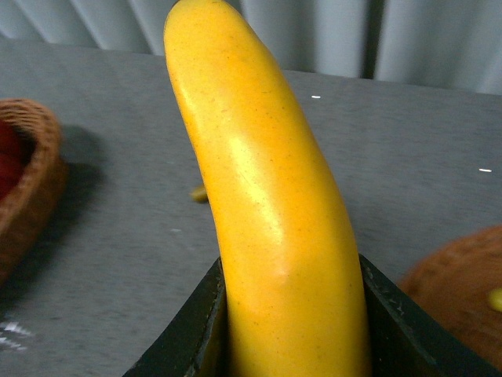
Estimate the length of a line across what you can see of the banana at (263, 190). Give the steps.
Real size ≈ 3.4 cm
Endpoints: (209, 202), (332, 176)
Apparent size = √((332 - 209)² + (202 - 176)²) = 126 px
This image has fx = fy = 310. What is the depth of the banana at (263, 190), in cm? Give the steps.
Distance from the camera = focal length · real size / apparent size = 310 · 3.4 / 126 = 8.4 cm
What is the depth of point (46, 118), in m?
0.354
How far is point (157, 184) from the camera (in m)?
0.357
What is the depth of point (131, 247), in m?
0.314
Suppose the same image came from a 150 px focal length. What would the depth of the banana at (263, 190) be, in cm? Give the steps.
Distance from the camera = focal length · real size / apparent size = 150 · 3.4 / 126 = 4.0 cm
